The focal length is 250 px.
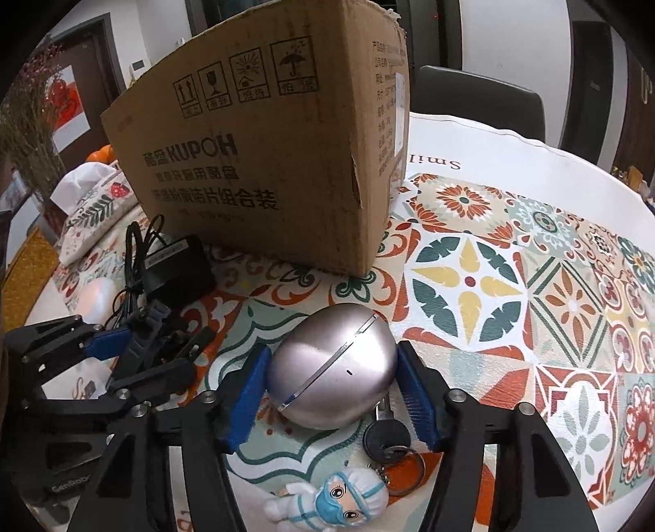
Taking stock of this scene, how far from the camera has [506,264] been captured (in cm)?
15.1

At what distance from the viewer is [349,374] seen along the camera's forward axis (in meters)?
0.09

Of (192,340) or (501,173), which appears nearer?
(192,340)

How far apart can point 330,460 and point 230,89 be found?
0.17m

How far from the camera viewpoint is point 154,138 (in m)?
0.11

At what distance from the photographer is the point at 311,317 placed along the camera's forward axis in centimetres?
11.4

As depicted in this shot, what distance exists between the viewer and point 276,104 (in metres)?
0.08

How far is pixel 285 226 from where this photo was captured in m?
0.14

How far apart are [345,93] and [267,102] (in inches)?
1.28

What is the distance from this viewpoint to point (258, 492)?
0.279 ft

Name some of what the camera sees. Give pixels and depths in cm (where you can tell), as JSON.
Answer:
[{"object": "key", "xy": [387, 440], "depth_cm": 9.3}, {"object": "silver egg-shaped case", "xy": [332, 381], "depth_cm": 9.2}, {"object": "small doll keyring", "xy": [328, 503]}]

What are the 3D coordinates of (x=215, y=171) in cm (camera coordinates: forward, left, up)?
(12.1, 6.4, 6.2)

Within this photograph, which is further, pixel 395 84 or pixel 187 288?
pixel 187 288

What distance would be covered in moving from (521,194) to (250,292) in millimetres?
285

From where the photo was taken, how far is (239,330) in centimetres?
14.4

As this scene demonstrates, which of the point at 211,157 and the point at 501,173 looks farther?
the point at 501,173

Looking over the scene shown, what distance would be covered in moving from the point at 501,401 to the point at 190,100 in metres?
0.22

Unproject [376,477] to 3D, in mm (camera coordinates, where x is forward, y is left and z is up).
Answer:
(72, -17, -73)
